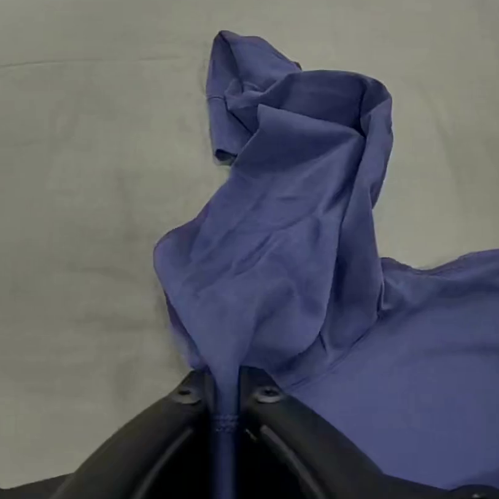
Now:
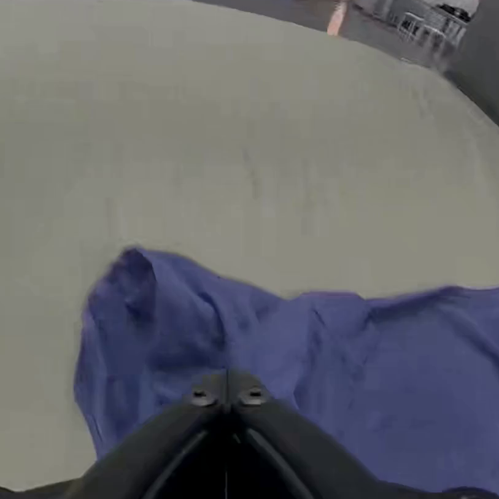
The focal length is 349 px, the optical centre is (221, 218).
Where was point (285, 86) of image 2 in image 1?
out of view
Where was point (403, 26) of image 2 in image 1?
out of view
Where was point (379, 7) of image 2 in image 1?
out of view
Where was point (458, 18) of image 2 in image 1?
out of view
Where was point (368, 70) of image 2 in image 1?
out of view
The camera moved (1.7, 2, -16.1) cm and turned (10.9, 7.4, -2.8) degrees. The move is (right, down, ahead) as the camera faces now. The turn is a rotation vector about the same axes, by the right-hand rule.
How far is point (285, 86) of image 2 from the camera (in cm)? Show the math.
Match in image 1: out of view, so can't triangulate
Depth by eye ≈ 70.0 cm
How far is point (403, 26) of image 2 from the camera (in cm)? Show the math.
Match in image 1: out of view, so can't triangulate
Depth by eye ≈ 538.8 cm
